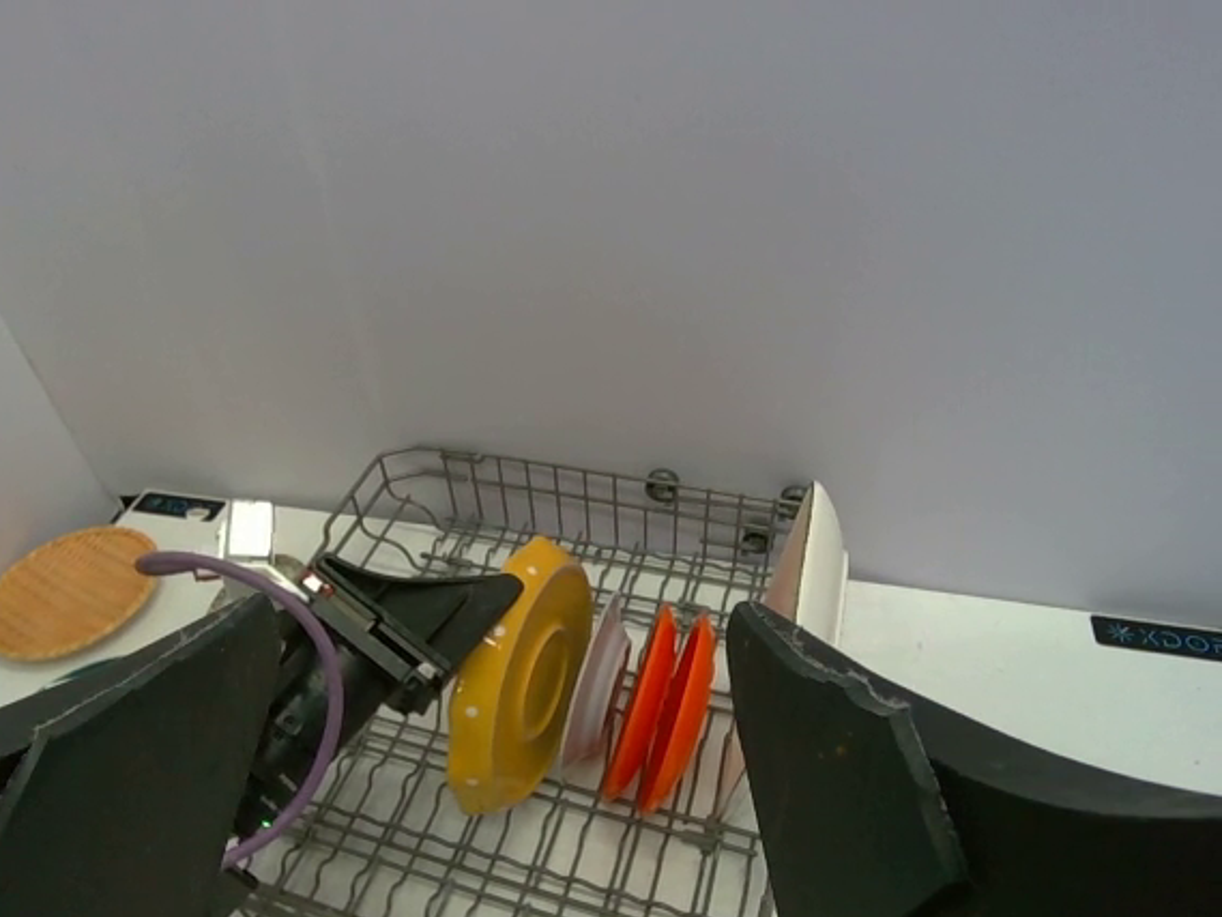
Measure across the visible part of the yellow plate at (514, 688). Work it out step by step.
True size ≈ 17.3 cm
Edges: (479, 813), (554, 546)
Apparent size = √((554 − 479)² + (813 − 546)²) = 277 px
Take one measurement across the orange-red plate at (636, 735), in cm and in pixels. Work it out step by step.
True size ≈ 12.7 cm
Edges: (615, 798), (673, 620)
Apparent size = √((673 − 615)² + (798 − 620)²) = 187 px
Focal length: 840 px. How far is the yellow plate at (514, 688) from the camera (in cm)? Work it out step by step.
Distance = focal length × true size / apparent size = 840 × 17.3 / 277 = 52.5 cm
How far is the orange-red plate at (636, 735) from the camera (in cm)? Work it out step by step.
Distance = focal length × true size / apparent size = 840 × 12.7 / 187 = 57.0 cm
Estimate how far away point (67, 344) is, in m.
0.847
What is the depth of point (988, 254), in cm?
56.0
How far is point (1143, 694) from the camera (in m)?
0.662
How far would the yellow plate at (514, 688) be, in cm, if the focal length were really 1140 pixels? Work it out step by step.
Distance = focal length × true size / apparent size = 1140 × 17.3 / 277 = 71.2 cm
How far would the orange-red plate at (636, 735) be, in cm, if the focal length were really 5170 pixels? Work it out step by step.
Distance = focal length × true size / apparent size = 5170 × 12.7 / 187 = 351.1 cm
